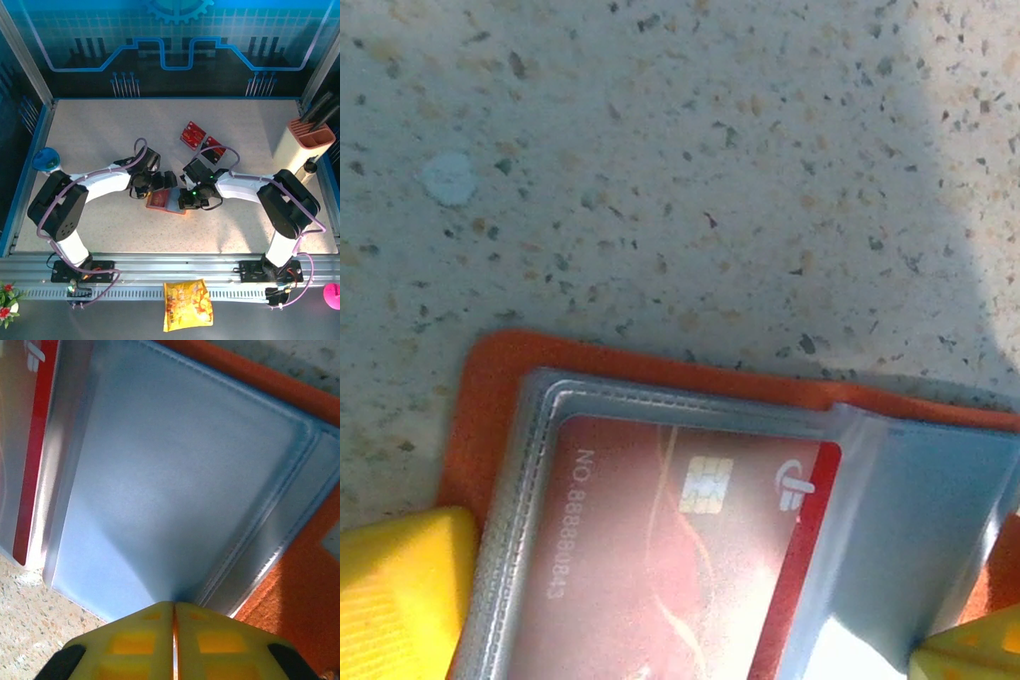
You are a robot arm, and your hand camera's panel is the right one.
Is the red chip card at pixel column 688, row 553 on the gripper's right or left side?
left
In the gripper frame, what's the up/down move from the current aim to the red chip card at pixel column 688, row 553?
12 mm down
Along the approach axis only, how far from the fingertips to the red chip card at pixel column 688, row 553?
approximately 8 mm
